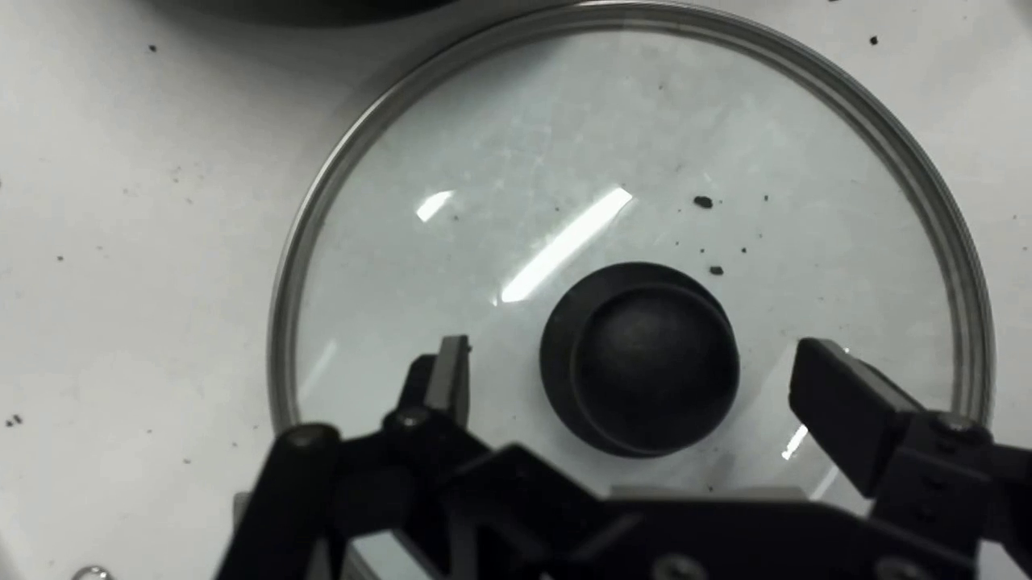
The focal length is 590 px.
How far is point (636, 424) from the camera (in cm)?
16.2
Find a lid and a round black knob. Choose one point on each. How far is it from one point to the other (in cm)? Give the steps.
Lid: pixel (629, 134), depth ≈ 22.0 cm
Round black knob: pixel (639, 351), depth ≈ 16.2 cm
Gap in the image plane ≈ 7.6 cm
Depth gap = 22.0 - 16.2 = 5.8 cm
Distance = √(gap in the image plane² + depth gap²) = √(7.6² + 5.8²) = 9.6 cm
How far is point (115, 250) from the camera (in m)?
0.226
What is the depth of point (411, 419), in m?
0.113
